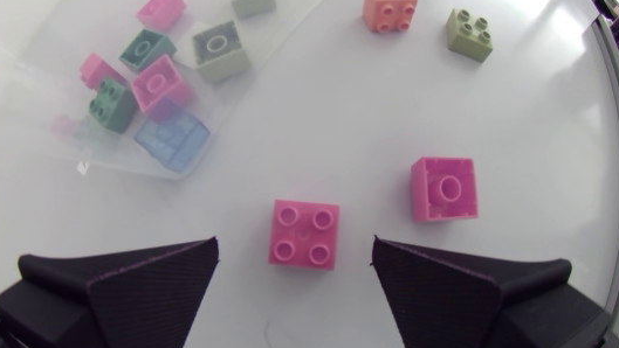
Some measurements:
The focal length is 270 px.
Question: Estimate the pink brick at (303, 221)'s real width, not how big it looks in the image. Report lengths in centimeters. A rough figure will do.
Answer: 3 cm

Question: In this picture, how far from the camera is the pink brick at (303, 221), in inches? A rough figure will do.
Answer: 5 in

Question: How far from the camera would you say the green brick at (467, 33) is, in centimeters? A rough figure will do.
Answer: 14 cm

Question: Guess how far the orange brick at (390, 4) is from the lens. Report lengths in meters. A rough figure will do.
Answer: 0.14 m

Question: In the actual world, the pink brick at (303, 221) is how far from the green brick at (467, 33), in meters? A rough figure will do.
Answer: 0.17 m

